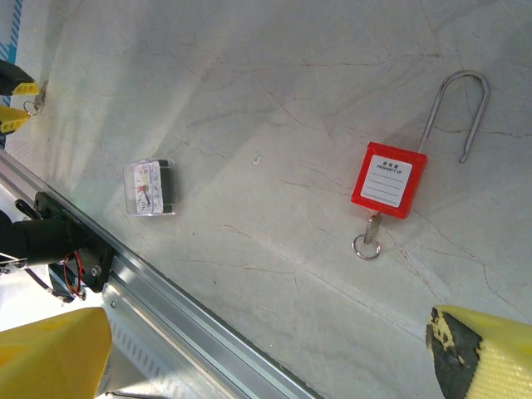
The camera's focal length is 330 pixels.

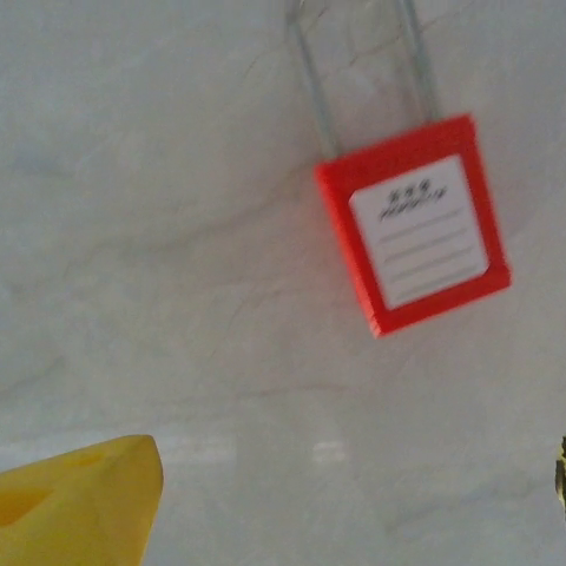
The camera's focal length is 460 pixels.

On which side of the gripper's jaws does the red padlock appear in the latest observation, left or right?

Right.

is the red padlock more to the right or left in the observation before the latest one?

Right.

